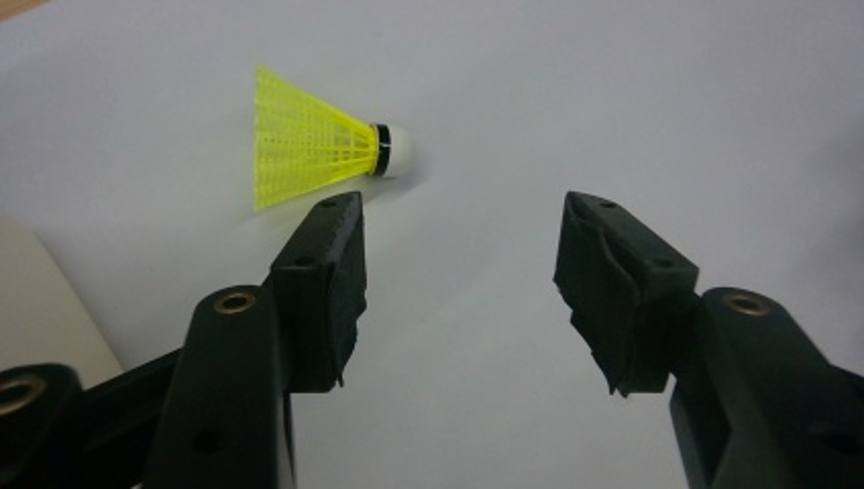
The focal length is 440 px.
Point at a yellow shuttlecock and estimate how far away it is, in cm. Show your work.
Position in the image: (327, 143)
Endpoints: (255, 138), (408, 138)
Apparent span = 408 − 255 = 153 px
Real span ≈ 7.2 cm
Depth = focal length × real span ÷ apparent span = 440 × 7.2 ÷ 153 = 20.7 cm
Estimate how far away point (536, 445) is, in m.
0.207
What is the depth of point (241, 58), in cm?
25.1
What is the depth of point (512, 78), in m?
0.266
